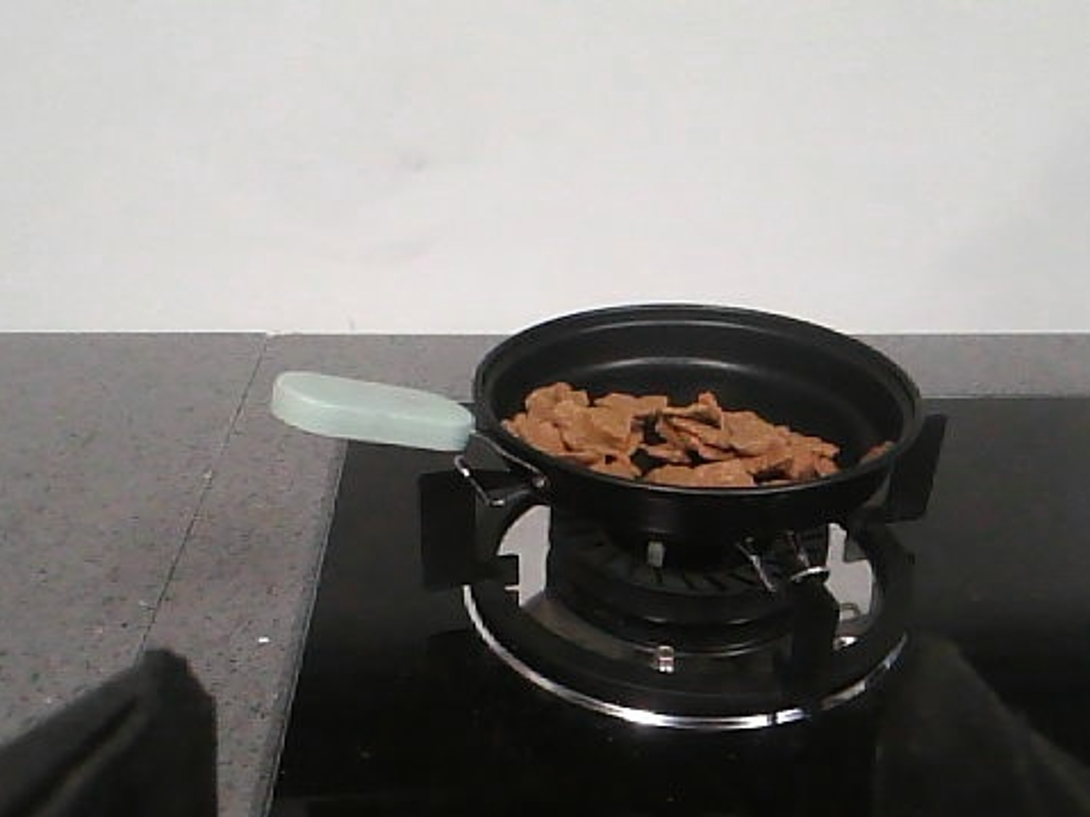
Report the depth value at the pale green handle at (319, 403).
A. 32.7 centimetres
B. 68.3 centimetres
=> A. 32.7 centimetres
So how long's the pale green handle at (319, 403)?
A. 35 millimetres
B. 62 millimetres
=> B. 62 millimetres
